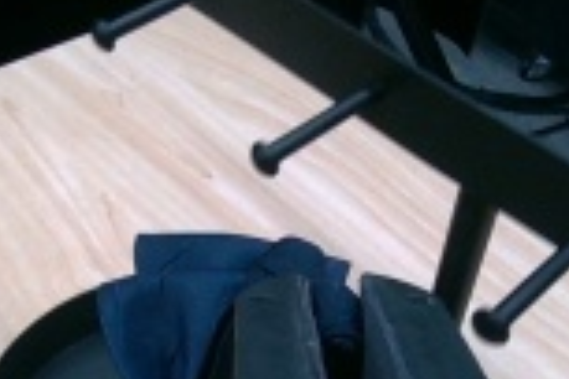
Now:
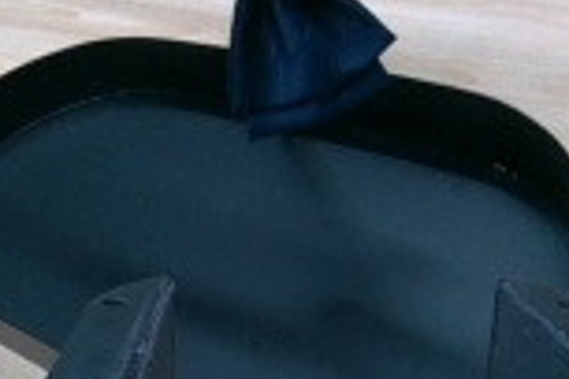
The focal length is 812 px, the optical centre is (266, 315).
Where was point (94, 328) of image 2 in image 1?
on the gripper
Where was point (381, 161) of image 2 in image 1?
out of view
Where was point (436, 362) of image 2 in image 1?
out of view
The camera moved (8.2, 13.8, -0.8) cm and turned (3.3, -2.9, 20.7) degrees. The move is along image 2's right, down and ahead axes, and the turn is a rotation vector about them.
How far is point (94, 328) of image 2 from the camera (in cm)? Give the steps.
In image 1: it moves with the camera, so can't triangulate
Depth by eye ≈ 9.2 cm
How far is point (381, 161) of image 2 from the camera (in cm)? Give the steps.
In image 1: out of view, so can't triangulate
Depth by eye ≈ 31.4 cm
